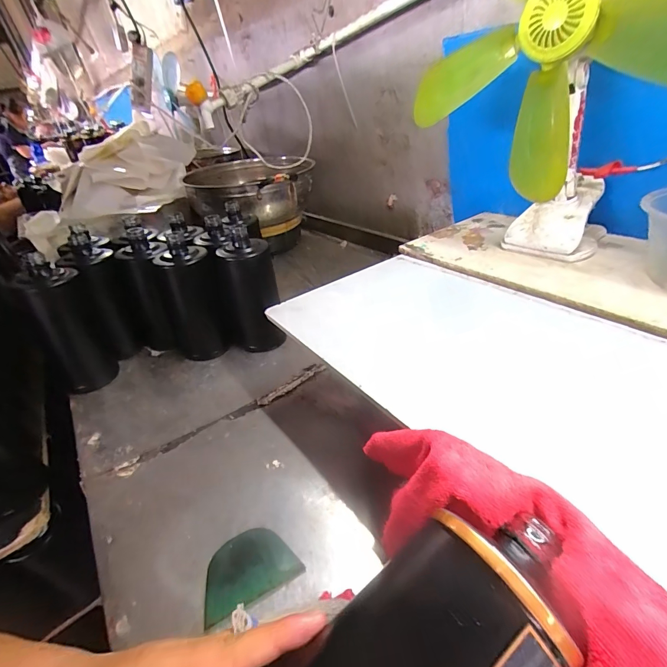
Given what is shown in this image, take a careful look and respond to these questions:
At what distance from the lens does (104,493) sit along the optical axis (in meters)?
0.392

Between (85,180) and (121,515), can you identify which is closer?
(121,515)

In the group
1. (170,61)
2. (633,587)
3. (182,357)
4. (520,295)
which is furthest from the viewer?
(170,61)

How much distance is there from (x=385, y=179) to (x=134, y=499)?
763 mm

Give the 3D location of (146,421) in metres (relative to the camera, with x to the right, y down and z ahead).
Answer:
(-0.246, 0.116, 0.480)

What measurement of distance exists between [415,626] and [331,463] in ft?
1.078

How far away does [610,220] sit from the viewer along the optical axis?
1.706 feet

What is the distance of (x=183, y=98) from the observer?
1.449m

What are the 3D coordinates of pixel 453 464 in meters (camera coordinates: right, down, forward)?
(0.072, 0.078, 0.217)

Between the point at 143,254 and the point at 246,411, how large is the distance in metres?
0.289

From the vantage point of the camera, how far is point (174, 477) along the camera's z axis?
40.4 centimetres

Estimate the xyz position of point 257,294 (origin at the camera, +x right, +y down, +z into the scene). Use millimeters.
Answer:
(-119, -61, 568)

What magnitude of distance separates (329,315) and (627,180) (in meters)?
0.433

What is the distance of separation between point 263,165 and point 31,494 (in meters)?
0.882

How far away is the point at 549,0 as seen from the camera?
13.87 inches

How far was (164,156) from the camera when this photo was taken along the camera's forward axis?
108.7cm

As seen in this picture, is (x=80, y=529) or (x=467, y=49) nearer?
(x=467, y=49)

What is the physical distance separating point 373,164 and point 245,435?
68.1 centimetres

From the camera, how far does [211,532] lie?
13.56 inches

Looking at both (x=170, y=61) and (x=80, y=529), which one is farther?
(x=170, y=61)

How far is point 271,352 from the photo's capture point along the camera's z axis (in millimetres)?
601

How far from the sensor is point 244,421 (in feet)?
1.570

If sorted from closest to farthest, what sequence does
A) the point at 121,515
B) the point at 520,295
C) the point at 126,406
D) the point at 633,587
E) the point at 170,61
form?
1. the point at 633,587
2. the point at 121,515
3. the point at 520,295
4. the point at 126,406
5. the point at 170,61
